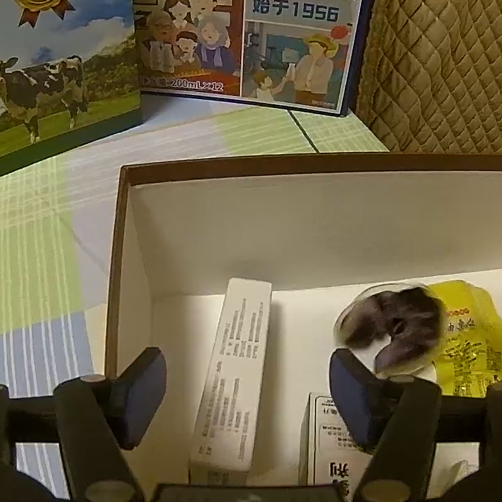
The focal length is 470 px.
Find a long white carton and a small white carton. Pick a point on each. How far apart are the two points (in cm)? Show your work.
Long white carton: at (234, 366), depth ≈ 22.5 cm
Small white carton: at (322, 442), depth ≈ 21.5 cm
Difference across the image ≈ 5.7 cm
Depth difference = 22.5 − 21.5 = 1.0 cm
Straight-line distance = √(difference across the image² + depth difference²) = √(5.7² + 1.0²) = 5.8 cm
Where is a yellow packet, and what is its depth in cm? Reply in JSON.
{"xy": [474, 347], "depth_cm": 27.7}
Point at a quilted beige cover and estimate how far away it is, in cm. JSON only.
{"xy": [458, 38], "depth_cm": 56.6}
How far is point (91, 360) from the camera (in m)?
0.284
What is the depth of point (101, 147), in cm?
41.3
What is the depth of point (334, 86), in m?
0.434
